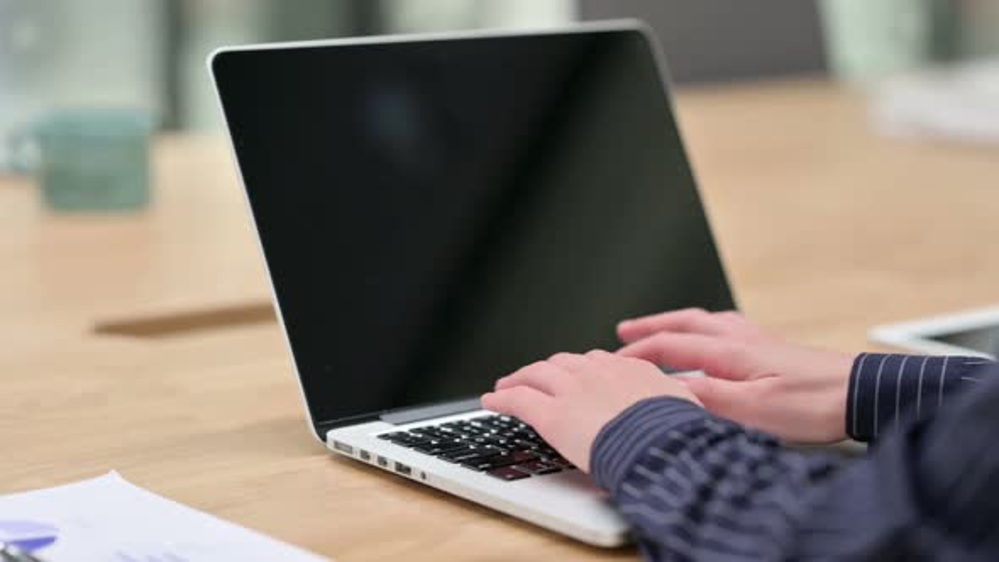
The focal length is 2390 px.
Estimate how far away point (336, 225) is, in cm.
122.4
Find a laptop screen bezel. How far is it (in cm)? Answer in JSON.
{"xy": [446, 36], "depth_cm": 130.5}
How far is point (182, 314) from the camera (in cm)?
148.4
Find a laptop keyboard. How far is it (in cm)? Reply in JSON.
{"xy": [486, 447], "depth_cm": 113.2}
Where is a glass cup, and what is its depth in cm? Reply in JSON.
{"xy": [90, 158], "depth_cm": 178.9}
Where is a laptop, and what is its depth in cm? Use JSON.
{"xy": [463, 236], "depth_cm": 127.7}
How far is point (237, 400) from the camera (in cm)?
128.1
